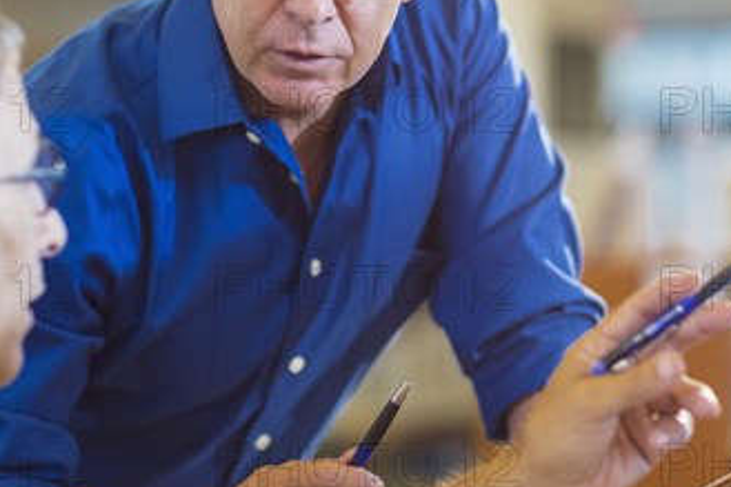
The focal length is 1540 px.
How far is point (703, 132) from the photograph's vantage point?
5.29m

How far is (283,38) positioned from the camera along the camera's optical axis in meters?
1.43

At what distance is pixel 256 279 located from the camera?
1570 mm

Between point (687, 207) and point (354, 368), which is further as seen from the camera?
point (687, 207)

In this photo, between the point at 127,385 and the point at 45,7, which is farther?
the point at 45,7

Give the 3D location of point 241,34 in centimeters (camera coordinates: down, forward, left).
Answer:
(-20, 147, 12)

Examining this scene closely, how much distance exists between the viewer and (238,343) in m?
1.58

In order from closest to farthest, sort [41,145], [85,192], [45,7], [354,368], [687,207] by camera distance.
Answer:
[41,145] → [85,192] → [354,368] → [687,207] → [45,7]

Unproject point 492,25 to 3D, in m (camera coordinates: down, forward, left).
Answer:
(-0.24, 1.67, -0.14)

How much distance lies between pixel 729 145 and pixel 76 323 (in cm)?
394

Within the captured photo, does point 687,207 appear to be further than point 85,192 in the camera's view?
Yes

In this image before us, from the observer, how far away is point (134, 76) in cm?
152

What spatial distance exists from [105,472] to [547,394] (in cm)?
75

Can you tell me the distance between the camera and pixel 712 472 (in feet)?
6.79

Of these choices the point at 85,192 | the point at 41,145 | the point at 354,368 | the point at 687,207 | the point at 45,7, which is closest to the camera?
the point at 41,145

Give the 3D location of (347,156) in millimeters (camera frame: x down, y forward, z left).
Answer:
(-89, 1572, 18)

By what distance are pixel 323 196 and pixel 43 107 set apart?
293 millimetres

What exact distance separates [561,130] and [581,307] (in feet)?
16.2

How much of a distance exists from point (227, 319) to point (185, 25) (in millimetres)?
297

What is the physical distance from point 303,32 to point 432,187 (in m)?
0.28

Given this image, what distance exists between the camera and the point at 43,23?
27.5 ft

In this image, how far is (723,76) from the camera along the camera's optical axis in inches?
352

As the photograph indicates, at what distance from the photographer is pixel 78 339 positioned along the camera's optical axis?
4.65 feet
